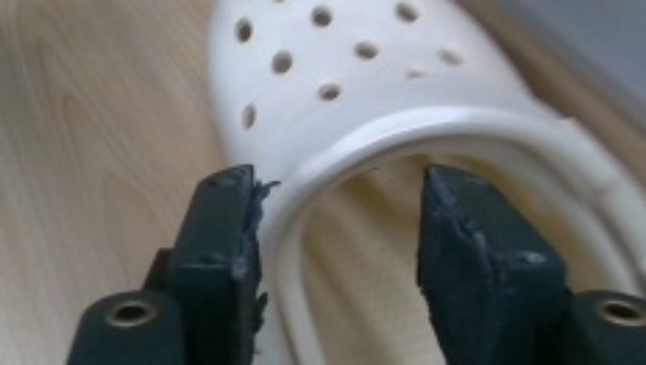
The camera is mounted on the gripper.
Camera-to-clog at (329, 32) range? 0.191m.
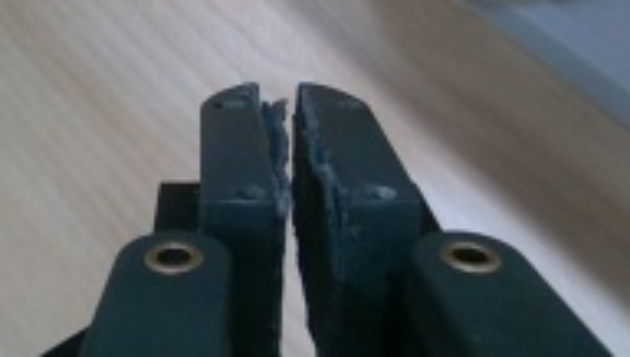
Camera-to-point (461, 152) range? 0.197m.
